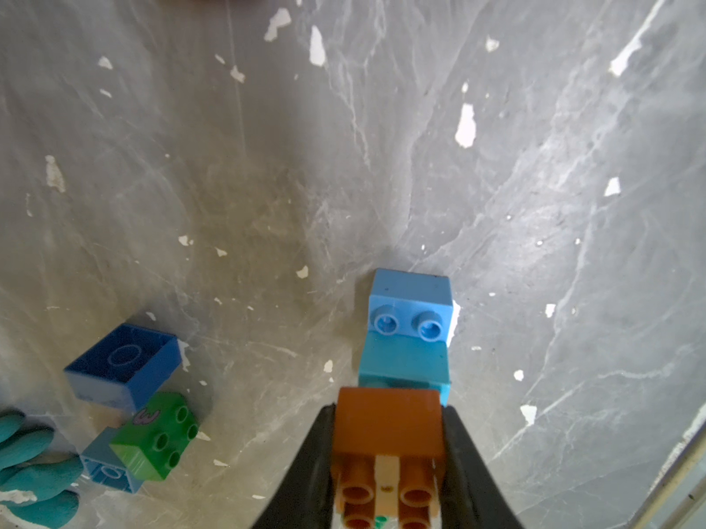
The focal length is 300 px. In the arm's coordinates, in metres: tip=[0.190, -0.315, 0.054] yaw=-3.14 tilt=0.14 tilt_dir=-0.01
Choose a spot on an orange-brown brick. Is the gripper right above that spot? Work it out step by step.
Orange-brown brick: at (387, 430)
Where the gripper would land: (380, 423)
Gap right in the image: about 0.004 m
Gap up in the image: about 0.013 m (as if seen from straight overhead; perspective puts the point's pixel below the landing spot)
Image right, in the arm's axes = (cos(yaw), sin(yaw)) = (cos(-3.14), sin(-3.14)) = (-1.000, -0.002)
Image up, in the arm's axes = (-sin(yaw), cos(yaw)) = (0.002, -1.000)
Move = gap right * image right + gap up * image up = 0.004 * (-1.000, -0.002) + 0.013 * (0.002, -1.000) = (-0.004, -0.013) m
New position = tip + move = (0.190, -0.315) + (-0.004, -0.013) = (0.186, -0.328) m
Length of the move = sqrt((-0.004)^2 + (-0.013)^2) = 0.014 m
Lined up (within 0.02 m)? 0.014 < 0.02, so yes
